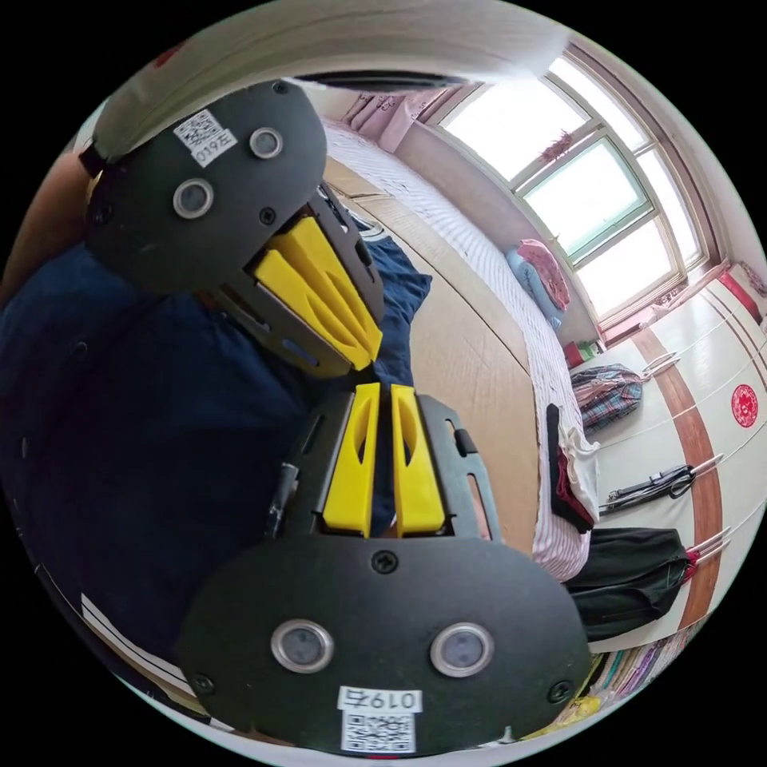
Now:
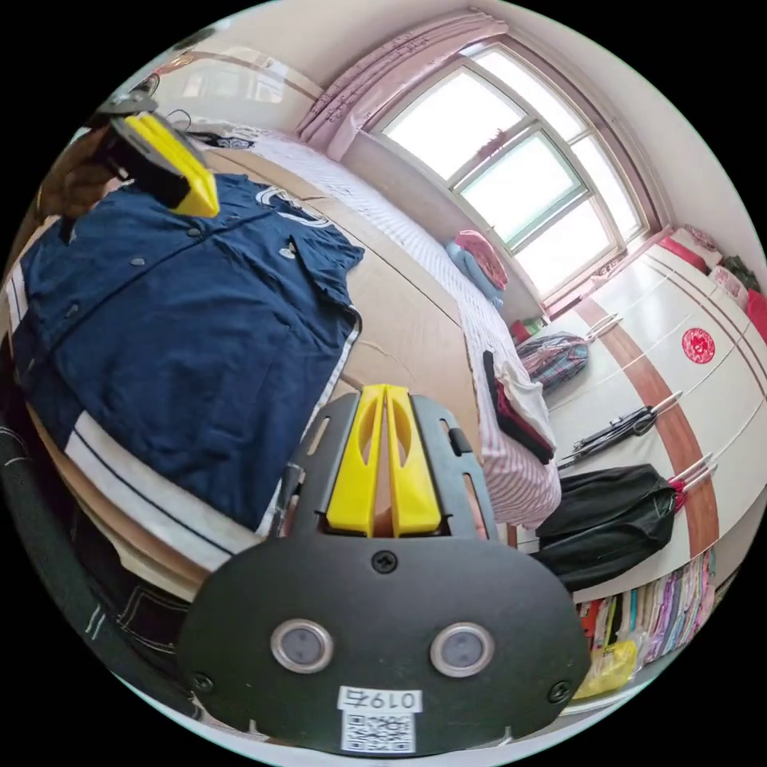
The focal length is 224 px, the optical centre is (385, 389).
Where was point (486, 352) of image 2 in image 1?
[550, 406]
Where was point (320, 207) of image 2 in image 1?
[373, 208]
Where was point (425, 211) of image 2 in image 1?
[485, 213]
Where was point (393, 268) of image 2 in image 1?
[462, 300]
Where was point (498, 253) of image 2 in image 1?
[561, 269]
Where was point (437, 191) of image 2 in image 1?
[499, 192]
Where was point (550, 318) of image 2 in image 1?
[606, 344]
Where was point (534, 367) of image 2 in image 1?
[585, 401]
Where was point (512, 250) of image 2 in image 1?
[574, 265]
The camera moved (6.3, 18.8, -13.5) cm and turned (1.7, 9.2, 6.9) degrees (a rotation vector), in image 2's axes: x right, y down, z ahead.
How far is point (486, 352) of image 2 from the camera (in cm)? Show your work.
Match in image 1: (550, 406)
Lens distortion: too large to triangulate
Depth by eye ≈ 95.0 cm
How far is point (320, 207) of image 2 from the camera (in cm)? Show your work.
Match in image 1: (373, 208)
Lens distortion: too large to triangulate
Depth by eye ≈ 68.2 cm
